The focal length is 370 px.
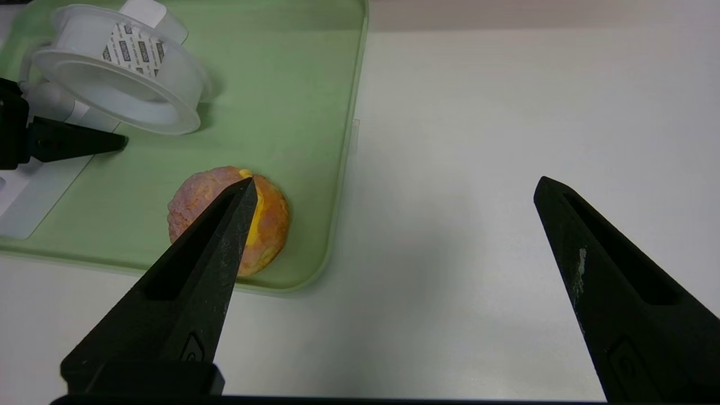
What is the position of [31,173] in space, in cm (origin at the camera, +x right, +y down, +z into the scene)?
(-29.9, -2.8, 32.6)

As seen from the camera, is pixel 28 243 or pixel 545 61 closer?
pixel 545 61

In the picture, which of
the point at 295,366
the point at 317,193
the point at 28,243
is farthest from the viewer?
the point at 28,243

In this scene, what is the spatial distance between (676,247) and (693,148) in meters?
0.07

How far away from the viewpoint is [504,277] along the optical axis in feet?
0.77

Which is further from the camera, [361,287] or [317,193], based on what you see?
[317,193]

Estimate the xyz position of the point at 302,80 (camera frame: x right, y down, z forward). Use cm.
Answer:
(-5.0, -10.4, 30.4)

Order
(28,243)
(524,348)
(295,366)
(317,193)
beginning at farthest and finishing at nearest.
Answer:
(28,243), (317,193), (295,366), (524,348)

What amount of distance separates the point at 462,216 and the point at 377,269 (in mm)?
69

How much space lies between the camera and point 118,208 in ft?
0.98

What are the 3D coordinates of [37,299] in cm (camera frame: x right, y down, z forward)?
(-26.2, 7.6, 29.2)

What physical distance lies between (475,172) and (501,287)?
8.0 cm

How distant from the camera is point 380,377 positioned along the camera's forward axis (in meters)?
0.23

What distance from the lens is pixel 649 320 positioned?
0.213 ft

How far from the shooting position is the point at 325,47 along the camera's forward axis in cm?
31.0

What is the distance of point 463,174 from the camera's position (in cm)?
26.0

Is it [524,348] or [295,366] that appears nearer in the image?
[524,348]

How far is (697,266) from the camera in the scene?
21.8 cm

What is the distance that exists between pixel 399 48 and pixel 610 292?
26.9 centimetres

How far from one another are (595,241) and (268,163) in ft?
0.80

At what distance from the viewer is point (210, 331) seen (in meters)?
0.08

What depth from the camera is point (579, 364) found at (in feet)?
0.70

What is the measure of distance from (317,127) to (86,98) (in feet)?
0.58
